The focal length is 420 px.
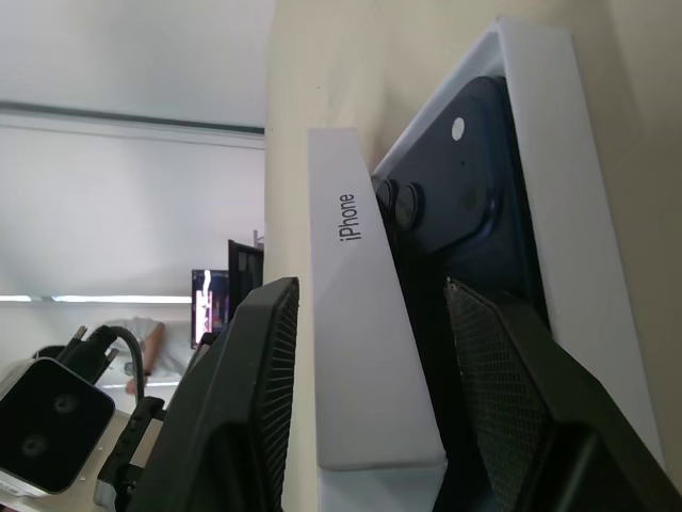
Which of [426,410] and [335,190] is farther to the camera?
[335,190]

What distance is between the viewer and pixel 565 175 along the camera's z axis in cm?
8.5

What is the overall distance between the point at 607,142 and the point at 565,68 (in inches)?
0.79

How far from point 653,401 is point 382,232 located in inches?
3.04

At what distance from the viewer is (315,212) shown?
0.14 metres

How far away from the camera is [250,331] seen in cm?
7.2

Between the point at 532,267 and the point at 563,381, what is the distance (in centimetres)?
2.5

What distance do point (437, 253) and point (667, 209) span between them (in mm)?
51

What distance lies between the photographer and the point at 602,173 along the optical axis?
87 mm

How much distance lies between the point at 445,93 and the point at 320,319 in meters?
0.07

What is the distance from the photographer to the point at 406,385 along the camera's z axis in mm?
90

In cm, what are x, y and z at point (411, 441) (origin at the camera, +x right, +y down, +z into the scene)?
(1.5, 3.6, 8.2)

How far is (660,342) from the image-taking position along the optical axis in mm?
75

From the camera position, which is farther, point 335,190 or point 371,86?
point 371,86

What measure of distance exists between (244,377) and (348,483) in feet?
0.11

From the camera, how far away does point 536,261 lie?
8.1 cm

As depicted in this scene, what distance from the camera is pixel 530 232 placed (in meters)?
0.08

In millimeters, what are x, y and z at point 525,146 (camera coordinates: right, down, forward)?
(39, -22, 86)

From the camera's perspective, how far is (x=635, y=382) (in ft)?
0.26

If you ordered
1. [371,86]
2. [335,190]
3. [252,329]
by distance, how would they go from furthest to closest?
[371,86] > [335,190] > [252,329]

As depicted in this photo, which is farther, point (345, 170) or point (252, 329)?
point (345, 170)

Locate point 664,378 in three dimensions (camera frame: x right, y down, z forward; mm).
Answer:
(60, 22, 75)

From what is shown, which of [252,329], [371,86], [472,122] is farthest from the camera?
[371,86]
